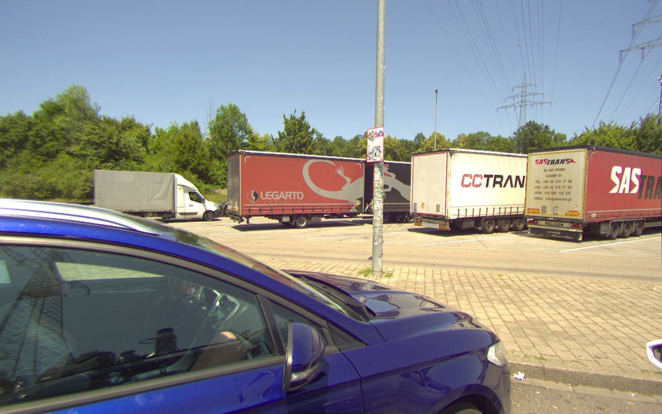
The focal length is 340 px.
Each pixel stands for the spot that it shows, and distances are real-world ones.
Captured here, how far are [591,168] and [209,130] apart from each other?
37.9 m

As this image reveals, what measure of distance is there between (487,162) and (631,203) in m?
7.12

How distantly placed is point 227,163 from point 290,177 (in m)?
3.65

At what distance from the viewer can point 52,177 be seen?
92.0 feet

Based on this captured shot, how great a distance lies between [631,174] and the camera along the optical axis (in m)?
16.5

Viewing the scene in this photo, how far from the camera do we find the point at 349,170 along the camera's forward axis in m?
20.6

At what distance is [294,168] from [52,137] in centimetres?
4101

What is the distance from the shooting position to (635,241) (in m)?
14.1

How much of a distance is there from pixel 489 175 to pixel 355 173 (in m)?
7.52

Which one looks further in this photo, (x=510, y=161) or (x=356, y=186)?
(x=356, y=186)

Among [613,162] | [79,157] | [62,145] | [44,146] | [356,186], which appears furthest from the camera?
[62,145]

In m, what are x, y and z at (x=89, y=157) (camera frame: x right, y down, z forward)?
(-26.50, -5.43, 36.84)

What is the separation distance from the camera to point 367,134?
21.8ft

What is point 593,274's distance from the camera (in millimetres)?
7438

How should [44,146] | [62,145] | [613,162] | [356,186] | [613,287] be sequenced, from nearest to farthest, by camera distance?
[613,287]
[613,162]
[356,186]
[44,146]
[62,145]

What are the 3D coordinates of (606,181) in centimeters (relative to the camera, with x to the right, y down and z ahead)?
(1234, -123, 1534)

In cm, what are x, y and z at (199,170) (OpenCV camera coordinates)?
(-1486, -419, 3759)

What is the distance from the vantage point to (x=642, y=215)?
18.9 m

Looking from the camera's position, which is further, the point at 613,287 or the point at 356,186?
the point at 356,186

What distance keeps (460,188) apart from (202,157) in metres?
29.5

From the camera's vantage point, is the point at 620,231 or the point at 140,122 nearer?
the point at 620,231

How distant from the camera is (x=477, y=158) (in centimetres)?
1675

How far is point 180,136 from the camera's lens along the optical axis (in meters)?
37.3
